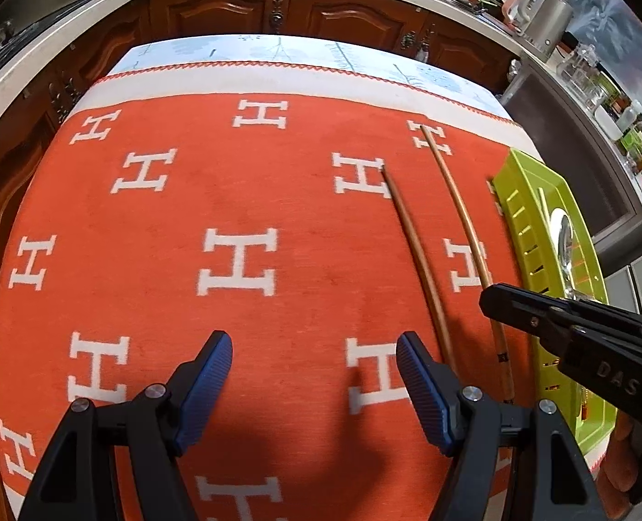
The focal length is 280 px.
### From this vantage point, how far off is the cloth at (x=220, y=210)?
Roughly 180 millimeters

### For my depth test, please say which of the point at (x=113, y=229) and the point at (x=442, y=129) is the farther object.
The point at (x=442, y=129)

### Depth estimate for the point at (x=496, y=315), please.
Roughly 137 millimeters

### Compute the depth of the point at (x=336, y=306) in camera coordinates.
Roughly 169 millimeters

